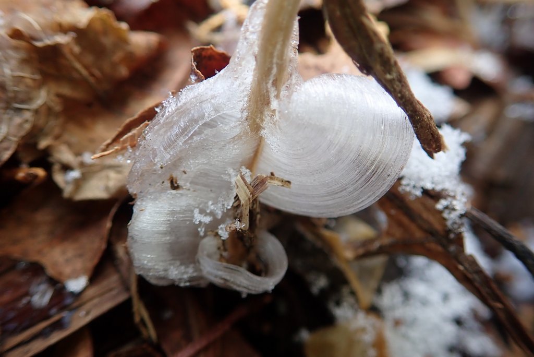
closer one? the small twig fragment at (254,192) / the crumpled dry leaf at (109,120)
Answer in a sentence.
Checking the small twig fragment at (254,192) against the crumpled dry leaf at (109,120), the one with less depth is the small twig fragment.
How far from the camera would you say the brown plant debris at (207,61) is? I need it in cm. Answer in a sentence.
Looking through the camera, the brown plant debris at (207,61) is about 7.9 cm away.
